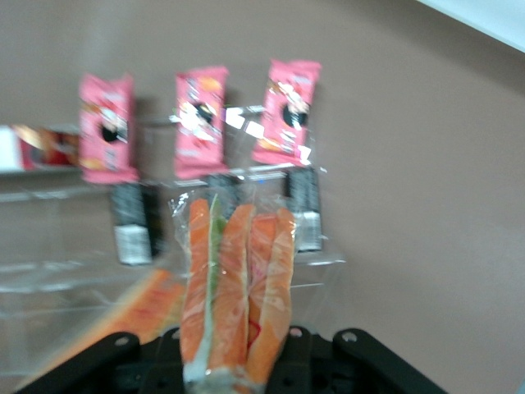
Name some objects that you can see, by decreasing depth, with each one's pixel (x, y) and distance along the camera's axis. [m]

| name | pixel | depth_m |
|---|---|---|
| pink snack packet | [106, 145] | 0.348 |
| pink snack packet | [198, 148] | 0.346 |
| pink snack packet | [289, 96] | 0.343 |

